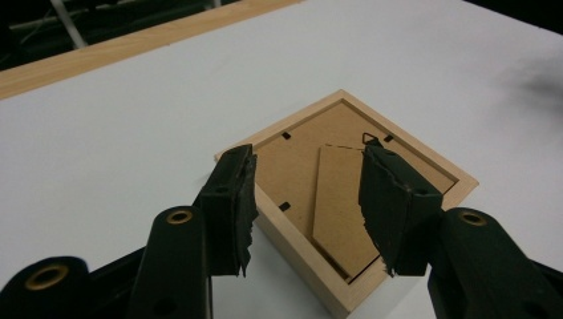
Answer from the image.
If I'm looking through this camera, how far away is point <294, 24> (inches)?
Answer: 15 in
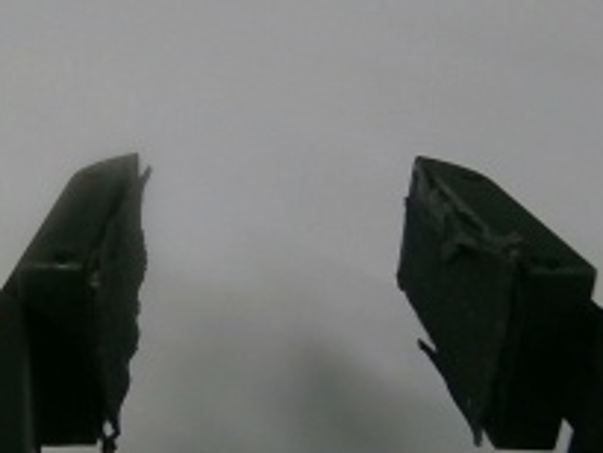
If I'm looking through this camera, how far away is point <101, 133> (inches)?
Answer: 8 in
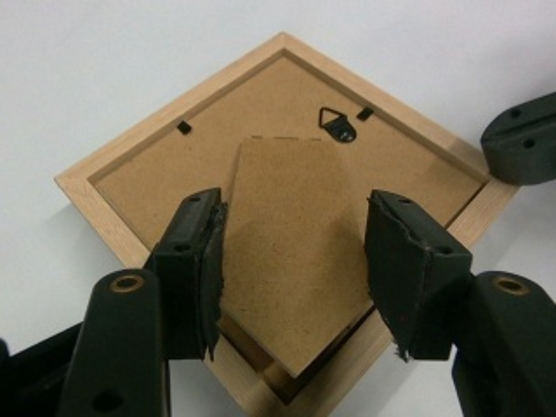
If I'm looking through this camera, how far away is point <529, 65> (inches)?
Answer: 8 in
